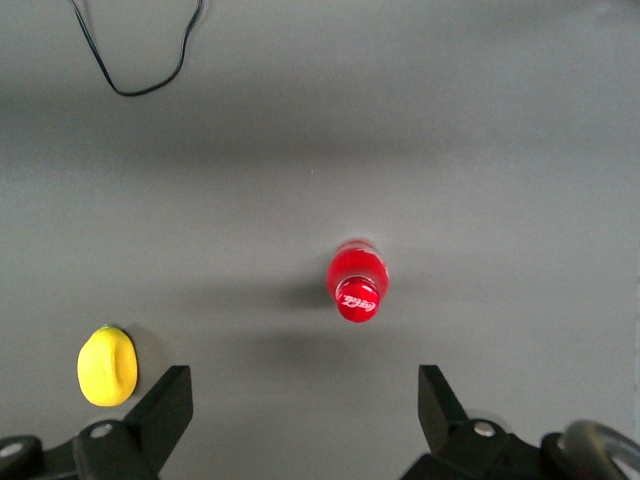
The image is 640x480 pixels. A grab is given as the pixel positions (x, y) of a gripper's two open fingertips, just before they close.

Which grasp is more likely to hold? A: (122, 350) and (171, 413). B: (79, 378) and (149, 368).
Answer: B

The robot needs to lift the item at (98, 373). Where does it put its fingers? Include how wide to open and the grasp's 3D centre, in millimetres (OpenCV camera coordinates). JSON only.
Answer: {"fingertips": [[89, 333], [139, 396]], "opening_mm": 89, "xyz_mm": [-232, 138, 423]}

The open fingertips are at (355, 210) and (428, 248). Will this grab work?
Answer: No

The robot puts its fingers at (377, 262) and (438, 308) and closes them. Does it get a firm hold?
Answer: No

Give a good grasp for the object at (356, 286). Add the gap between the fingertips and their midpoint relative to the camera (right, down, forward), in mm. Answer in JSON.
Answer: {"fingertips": [[321, 285], [392, 276]], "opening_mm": 49, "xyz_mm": [22, 28, 264]}

